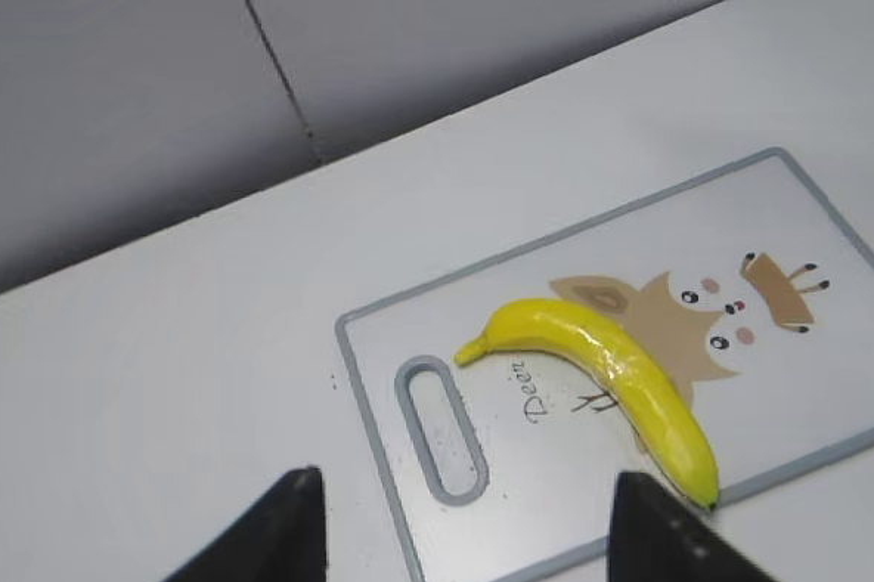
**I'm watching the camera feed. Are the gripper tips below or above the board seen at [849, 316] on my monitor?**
Below

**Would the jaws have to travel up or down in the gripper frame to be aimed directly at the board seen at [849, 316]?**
Down

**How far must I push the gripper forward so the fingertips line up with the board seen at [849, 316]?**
34.9 centimeters

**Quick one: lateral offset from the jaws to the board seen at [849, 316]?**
Right 25.2 centimeters

